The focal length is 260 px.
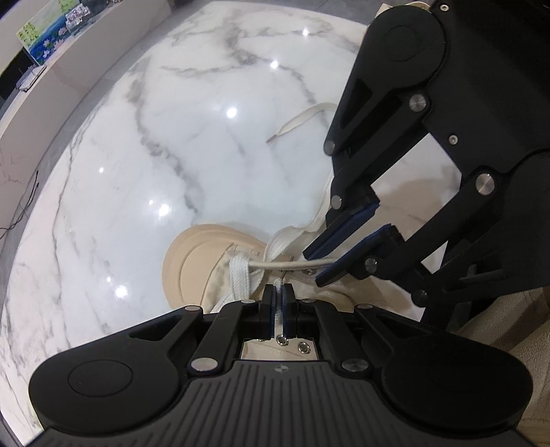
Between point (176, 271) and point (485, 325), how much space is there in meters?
0.288

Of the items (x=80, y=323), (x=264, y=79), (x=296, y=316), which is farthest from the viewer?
(x=264, y=79)

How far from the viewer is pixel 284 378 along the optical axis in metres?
0.054

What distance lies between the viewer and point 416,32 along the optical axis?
6.6 cm

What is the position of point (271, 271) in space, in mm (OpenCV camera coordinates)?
(-5, 28, 166)

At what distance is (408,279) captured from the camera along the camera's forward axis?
0.096 metres

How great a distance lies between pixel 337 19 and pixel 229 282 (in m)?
0.492

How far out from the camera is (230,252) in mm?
189

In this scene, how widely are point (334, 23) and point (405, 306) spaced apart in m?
0.470

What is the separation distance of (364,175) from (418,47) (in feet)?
0.204

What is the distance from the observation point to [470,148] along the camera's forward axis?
0.216ft

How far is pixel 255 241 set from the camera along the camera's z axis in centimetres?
20.5

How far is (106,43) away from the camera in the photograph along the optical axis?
81.9 cm

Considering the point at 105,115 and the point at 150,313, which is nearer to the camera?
the point at 150,313

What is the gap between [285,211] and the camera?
260 millimetres

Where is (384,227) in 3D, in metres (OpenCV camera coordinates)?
(0.046, 0.000, 0.107)

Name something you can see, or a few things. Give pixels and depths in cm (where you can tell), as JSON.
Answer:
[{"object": "marble table", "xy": [137, 172], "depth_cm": 28.5}, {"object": "taut lace strand", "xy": [288, 265]}, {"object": "beige shoe", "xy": [192, 254], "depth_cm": 19.0}]

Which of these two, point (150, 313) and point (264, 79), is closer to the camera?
point (150, 313)
